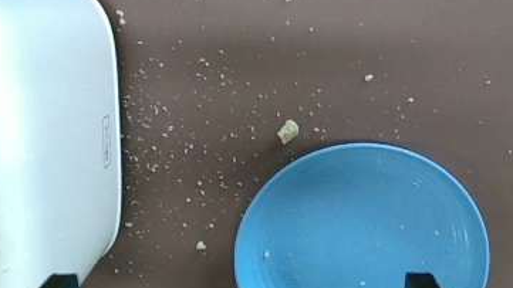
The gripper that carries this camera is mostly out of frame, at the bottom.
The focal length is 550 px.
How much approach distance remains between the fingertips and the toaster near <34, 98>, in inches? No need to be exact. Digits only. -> 5
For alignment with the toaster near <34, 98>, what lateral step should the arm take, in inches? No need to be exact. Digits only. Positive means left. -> +5
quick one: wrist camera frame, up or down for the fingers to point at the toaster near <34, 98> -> up
